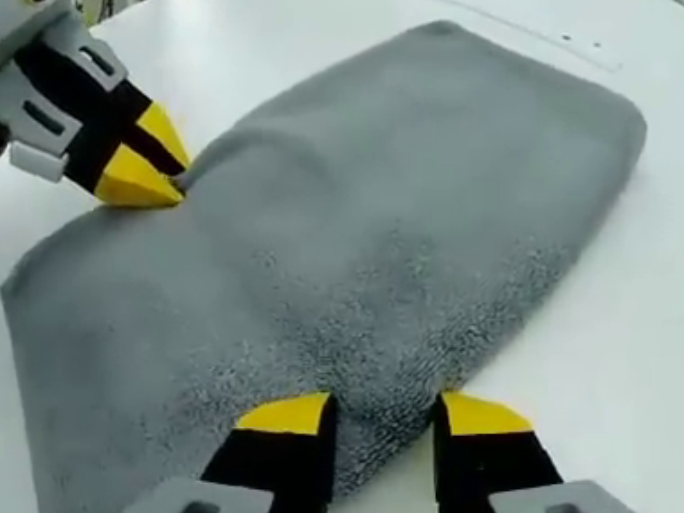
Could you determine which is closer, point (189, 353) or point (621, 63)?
point (189, 353)

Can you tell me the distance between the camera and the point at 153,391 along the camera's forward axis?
126mm

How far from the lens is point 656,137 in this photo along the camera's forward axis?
0.646 ft

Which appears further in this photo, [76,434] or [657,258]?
[657,258]

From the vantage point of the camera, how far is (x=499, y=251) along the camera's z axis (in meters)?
0.141

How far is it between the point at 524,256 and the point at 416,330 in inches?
2.10

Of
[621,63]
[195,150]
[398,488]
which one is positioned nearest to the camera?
[398,488]

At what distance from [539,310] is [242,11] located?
17.89 inches

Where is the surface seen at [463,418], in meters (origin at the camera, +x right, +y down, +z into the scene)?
(0.031, 0.044, 0.092)

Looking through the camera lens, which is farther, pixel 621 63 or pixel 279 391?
pixel 621 63

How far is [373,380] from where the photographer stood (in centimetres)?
12.0

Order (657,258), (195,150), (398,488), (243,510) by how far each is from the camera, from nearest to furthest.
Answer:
(243,510), (398,488), (657,258), (195,150)

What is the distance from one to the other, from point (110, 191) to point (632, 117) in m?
0.295

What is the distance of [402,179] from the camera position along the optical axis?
169 millimetres

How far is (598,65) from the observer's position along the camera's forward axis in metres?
0.255

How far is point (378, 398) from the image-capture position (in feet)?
0.384

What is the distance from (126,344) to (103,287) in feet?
0.119

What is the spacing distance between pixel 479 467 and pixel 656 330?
4.93 inches

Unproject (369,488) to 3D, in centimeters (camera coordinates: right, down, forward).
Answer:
(0.8, 8.2, 11.6)

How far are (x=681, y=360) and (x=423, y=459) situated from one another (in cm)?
12.5

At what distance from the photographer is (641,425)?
0.108 m

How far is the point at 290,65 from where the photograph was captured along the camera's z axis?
27.9 cm

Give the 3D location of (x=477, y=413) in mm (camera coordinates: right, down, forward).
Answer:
(36, 44, 94)
